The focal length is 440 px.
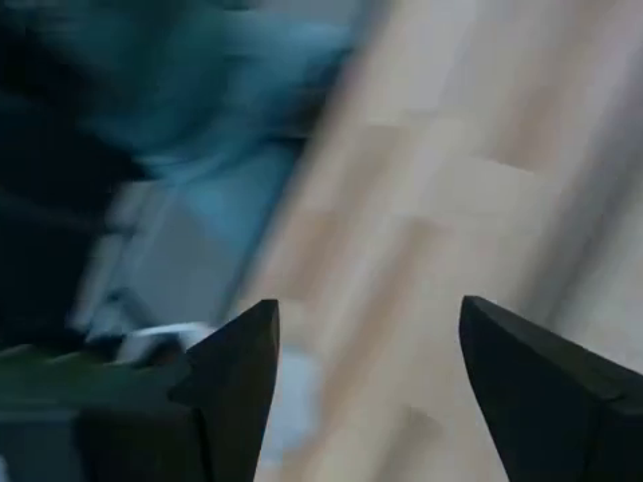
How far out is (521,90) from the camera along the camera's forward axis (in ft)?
1.24

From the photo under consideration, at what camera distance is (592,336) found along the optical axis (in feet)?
0.90

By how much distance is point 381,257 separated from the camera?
421 mm

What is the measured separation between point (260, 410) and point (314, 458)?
14.51 inches

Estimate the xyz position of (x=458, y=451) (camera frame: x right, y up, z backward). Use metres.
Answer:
(0.111, -0.171, -0.346)

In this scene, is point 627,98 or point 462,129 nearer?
point 627,98

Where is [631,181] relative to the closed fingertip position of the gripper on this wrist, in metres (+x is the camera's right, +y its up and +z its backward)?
(0.204, 0.061, -0.187)

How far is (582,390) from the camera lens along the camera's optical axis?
0.198 feet

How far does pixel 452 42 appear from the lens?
0.43 meters

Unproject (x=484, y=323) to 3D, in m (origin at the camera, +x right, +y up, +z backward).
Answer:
(0.034, -0.017, -0.090)

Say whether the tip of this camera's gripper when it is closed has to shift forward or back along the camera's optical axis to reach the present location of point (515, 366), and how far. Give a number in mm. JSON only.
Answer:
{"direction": "back", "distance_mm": 31}

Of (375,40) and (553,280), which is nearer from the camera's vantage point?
(553,280)

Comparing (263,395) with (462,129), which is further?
(462,129)

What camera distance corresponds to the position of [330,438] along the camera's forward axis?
0.41m

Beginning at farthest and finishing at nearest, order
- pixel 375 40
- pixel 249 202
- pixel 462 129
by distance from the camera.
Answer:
pixel 249 202 > pixel 375 40 > pixel 462 129

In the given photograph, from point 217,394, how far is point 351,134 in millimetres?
430

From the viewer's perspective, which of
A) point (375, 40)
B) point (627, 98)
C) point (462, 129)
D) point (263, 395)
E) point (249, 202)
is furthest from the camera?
point (249, 202)

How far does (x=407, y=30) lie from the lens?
460mm

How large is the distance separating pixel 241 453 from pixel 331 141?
0.43 m

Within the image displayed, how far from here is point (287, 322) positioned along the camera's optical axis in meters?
0.47

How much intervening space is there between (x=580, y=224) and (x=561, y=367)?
12.34 inches

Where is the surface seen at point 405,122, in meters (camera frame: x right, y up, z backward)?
(0.085, 0.120, -0.438)

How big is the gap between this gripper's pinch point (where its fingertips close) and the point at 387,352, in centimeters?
30.4

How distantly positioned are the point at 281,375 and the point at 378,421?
0.366ft

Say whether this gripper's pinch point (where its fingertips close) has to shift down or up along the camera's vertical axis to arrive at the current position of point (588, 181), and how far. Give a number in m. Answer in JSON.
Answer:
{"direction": "up", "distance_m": 0.066}

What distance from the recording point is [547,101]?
1.196 ft

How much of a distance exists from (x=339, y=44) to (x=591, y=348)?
40.8cm
